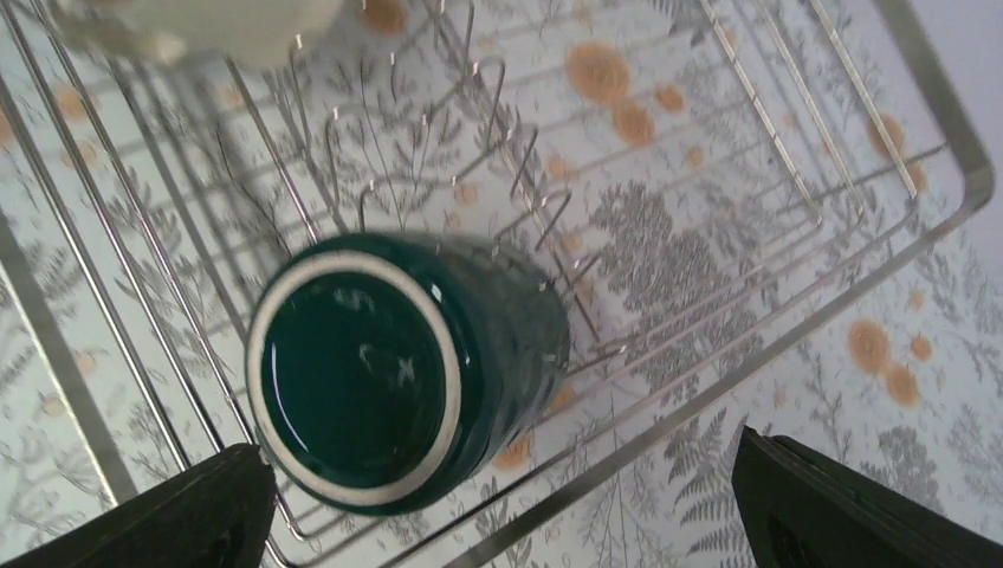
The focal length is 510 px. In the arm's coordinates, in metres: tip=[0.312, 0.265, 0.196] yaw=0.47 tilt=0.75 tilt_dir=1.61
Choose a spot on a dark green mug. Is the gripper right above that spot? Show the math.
Dark green mug: pixel (408, 337)
Going straight down, the gripper lands at: (461, 451)
Gap right in the picture ≈ -0.015 m
Gap up in the picture ≈ 0.029 m
Picture right, in the arm's axes = (cos(yaw), sin(yaw)) = (cos(0.47), sin(0.47)) = (0.892, 0.453)
Picture up, in the arm's axes = (-sin(yaw), cos(yaw)) = (-0.453, 0.892)
Move = gap right × picture right + gap up × picture up = -0.015 × (0.892, 0.453) + 0.029 × (-0.453, 0.892) = (-0.027, 0.019) m
Target = tip + move = (0.312, 0.265) + (-0.027, 0.019) = (0.285, 0.284) m
Length of the move = √((-0.027)² + 0.019²) = 0.033 m
Lined up (within 0.02 m)? 0.033 ≥ 0.02, so no
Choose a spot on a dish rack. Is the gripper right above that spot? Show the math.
Dish rack: pixel (768, 275)
Going straight down, the gripper lands at: (461, 451)
Gap right in the picture ≈ 0.252 m
Gap up in the picture ≈ 0.099 m
Picture right, in the arm's axes = (cos(yaw), sin(yaw)) = (cos(0.47), sin(0.47)) = (0.892, 0.453)
Picture up, in the arm's axes = (-sin(yaw), cos(yaw)) = (-0.453, 0.892)
Move = gap right × picture right + gap up × picture up = 0.252 × (0.892, 0.453) + 0.099 × (-0.453, 0.892) = (0.180, 0.202) m
Target = tip + move = (0.312, 0.265) + (0.180, 0.202) = (0.492, 0.467) m
Length of the move = √(0.180² + 0.202²) = 0.271 m
Lined up (within 0.02 m)? 0.271 ≥ 0.02, so no
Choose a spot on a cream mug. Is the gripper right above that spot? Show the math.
Cream mug: pixel (248, 38)
Going straight down, the gripper lands at: (461, 451)
Gap right in the picture ≈ -0.072 m
Gap up in the picture ≈ 0.149 m
Picture right, in the arm's axes = (cos(yaw), sin(yaw)) = (cos(0.47), sin(0.47)) = (0.892, 0.453)
Picture up, in the arm's axes = (-sin(yaw), cos(yaw)) = (-0.453, 0.892)
Move = gap right × picture right + gap up × picture up = -0.072 × (0.892, 0.453) + 0.149 × (-0.453, 0.892) = (-0.132, 0.100) m
Target = tip + move = (0.312, 0.265) + (-0.132, 0.100) = (0.180, 0.365) m
Length of the move = √((-0.132)² + 0.100²) = 0.166 m
Lined up (within 0.02 m)? 0.166 ≥ 0.02, so no
